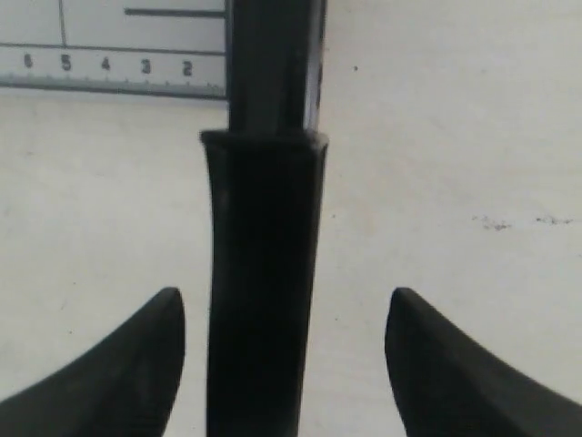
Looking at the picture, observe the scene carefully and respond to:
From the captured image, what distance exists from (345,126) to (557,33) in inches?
2.45

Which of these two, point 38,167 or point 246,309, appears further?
point 38,167

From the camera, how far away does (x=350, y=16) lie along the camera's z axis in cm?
13.1

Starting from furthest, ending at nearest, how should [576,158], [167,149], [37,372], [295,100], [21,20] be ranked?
[37,372]
[167,149]
[576,158]
[21,20]
[295,100]

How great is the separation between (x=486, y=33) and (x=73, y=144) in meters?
0.137

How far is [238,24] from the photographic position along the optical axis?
75 millimetres

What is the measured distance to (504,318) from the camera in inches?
5.86

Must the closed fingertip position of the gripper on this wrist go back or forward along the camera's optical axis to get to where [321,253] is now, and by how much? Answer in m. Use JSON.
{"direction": "forward", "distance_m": 0.033}

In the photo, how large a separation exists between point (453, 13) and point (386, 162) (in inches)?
1.80

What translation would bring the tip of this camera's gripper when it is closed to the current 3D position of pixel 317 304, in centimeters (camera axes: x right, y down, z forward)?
(1.1, 0.5, 3.9)

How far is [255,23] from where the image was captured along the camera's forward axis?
0.239ft

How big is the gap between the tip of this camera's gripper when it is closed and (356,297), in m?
0.043

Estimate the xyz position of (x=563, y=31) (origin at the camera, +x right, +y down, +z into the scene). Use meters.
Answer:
(0.075, -0.044, 0.123)

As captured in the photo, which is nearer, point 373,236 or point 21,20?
point 21,20

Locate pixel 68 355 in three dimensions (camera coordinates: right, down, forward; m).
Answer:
(-0.089, 0.066, 0.186)

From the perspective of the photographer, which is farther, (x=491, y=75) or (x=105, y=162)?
(x=105, y=162)

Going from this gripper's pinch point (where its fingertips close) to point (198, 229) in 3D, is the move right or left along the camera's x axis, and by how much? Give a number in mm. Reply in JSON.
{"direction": "left", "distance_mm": 31}

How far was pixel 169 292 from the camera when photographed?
0.367 feet

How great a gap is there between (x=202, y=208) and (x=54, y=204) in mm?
57

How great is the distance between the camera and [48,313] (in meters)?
0.182

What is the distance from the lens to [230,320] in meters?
0.082

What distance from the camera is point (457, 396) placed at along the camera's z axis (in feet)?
0.257

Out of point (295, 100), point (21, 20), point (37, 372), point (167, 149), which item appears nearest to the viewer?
point (295, 100)

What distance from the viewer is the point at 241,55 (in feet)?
0.246

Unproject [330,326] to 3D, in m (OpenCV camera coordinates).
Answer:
(0.016, 0.047, 0.161)

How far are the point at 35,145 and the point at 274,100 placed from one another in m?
0.123

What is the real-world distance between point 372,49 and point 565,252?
8.6 cm
